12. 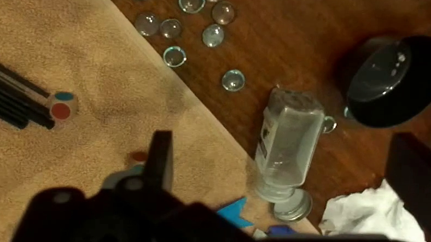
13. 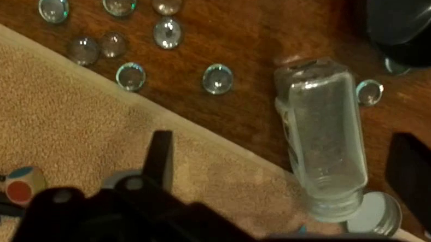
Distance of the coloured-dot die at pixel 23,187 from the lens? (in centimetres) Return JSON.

{"answer_cm": 26}

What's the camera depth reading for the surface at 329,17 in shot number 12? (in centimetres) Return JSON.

{"answer_cm": 35}

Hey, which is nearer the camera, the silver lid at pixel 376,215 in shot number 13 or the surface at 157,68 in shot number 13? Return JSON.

{"answer": "surface at 157,68 in shot number 13"}

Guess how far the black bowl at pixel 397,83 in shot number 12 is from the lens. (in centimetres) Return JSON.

{"answer_cm": 38}

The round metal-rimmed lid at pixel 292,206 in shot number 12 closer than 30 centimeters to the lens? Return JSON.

{"answer": false}

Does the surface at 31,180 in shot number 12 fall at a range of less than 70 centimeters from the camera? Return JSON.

{"answer": true}

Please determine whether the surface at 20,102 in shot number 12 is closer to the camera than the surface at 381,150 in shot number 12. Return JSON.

{"answer": true}

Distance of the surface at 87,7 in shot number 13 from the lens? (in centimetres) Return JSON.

{"answer_cm": 25}

